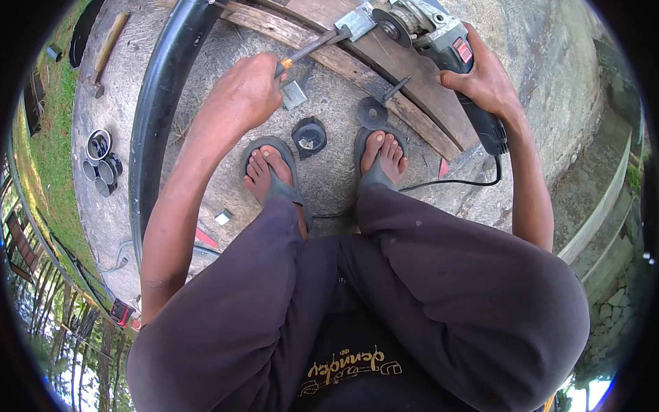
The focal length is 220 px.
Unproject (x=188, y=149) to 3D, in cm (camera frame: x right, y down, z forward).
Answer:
(-13.3, -5.4, 16.5)

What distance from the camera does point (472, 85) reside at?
17.2 cm

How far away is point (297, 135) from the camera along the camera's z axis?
338 mm

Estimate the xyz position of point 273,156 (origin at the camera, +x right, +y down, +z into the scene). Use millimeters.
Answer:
(-100, -88, 365)

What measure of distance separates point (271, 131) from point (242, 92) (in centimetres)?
20.1

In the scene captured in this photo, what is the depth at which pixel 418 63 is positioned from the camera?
0.822 ft

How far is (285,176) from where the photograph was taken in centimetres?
37.8

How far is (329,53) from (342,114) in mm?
125

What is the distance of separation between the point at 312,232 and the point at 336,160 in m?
0.192

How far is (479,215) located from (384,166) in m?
0.395

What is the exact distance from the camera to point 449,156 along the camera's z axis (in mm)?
358

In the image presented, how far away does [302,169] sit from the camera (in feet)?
1.375

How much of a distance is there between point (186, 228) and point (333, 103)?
299mm

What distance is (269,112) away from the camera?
0.201 meters

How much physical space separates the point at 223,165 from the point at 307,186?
0.182 meters

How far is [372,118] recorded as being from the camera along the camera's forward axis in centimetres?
34.3

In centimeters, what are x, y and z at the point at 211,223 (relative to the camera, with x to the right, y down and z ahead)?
(-29.8, 4.3, 48.2)

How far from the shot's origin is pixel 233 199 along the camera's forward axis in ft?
1.460
